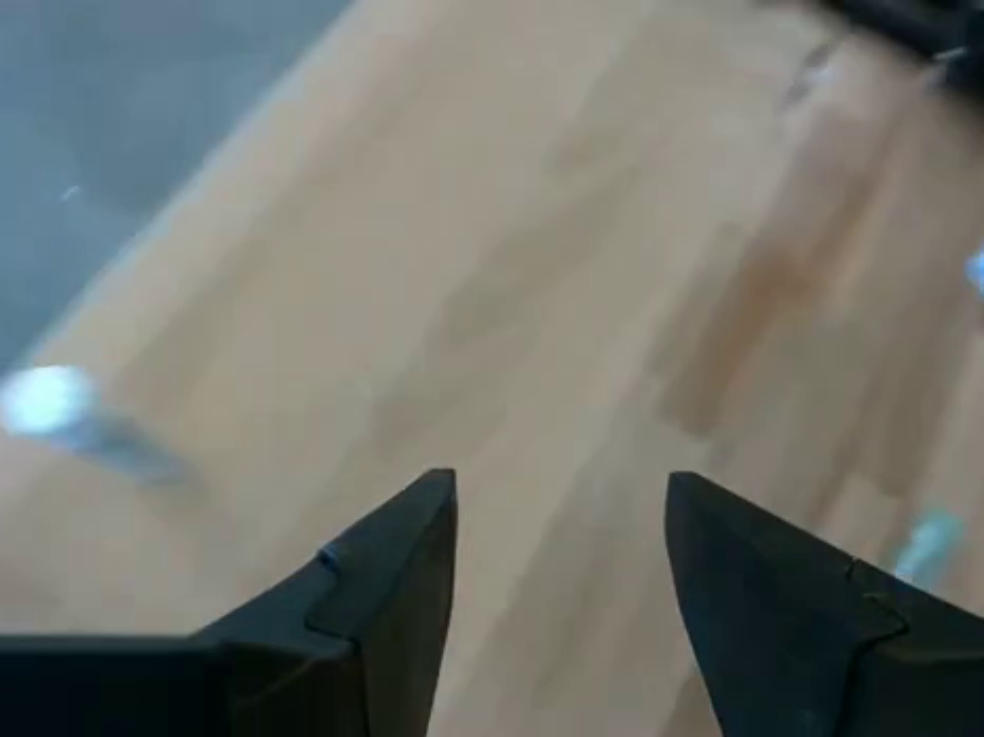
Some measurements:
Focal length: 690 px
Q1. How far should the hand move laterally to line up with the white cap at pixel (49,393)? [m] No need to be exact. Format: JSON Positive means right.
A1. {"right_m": -0.13}

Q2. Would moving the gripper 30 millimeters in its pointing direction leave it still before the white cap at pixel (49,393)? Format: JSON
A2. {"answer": true}

